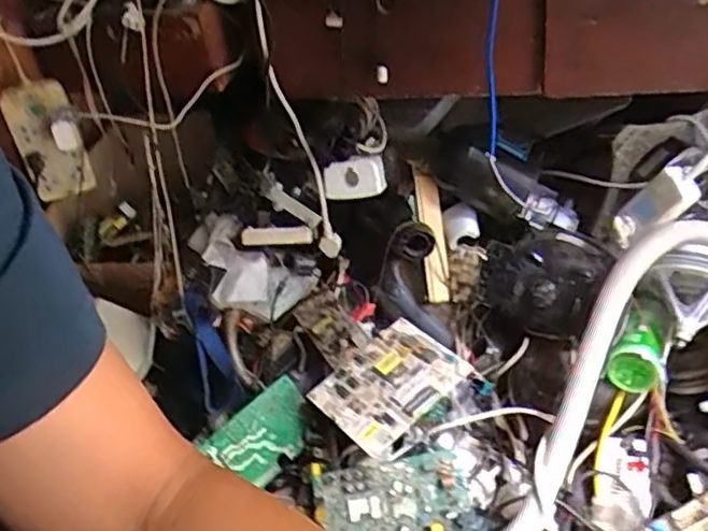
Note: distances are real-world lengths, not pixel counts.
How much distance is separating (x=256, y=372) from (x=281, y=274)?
16.5 centimetres

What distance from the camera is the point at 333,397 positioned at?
0.977 metres

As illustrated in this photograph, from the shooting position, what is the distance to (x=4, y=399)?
26.1cm

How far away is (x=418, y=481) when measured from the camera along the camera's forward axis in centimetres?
94.2

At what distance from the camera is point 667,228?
0.880 metres

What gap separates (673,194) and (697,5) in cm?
23.8

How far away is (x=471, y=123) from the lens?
1079mm

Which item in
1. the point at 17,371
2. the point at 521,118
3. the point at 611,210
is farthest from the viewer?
the point at 521,118

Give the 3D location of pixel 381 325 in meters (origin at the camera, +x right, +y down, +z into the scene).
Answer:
(0.047, 0.103, 1.165)

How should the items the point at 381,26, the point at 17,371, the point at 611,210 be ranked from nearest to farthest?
the point at 17,371 < the point at 381,26 < the point at 611,210

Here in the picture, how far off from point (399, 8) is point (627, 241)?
44.0 cm

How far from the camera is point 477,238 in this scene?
1.077 meters

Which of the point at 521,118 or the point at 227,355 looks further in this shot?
the point at 521,118

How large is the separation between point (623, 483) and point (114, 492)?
855mm

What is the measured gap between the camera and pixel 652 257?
2.932ft

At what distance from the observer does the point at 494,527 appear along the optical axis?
0.943 meters

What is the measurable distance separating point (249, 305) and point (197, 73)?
0.348 metres

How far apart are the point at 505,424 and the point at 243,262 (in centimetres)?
47.5

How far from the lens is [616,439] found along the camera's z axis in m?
0.982

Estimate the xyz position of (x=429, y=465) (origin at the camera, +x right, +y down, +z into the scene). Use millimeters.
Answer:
(106, 281, 945)

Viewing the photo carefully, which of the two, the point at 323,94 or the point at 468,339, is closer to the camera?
the point at 323,94

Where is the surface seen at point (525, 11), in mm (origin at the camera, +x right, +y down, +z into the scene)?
(211, -312, 827)

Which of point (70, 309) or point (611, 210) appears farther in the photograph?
point (611, 210)
